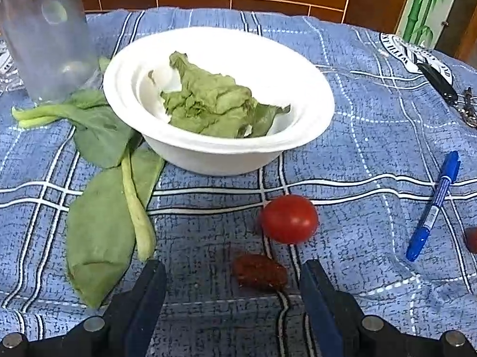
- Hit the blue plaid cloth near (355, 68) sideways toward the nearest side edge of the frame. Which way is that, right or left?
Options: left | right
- right
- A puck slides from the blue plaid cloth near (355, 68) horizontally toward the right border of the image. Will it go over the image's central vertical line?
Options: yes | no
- no
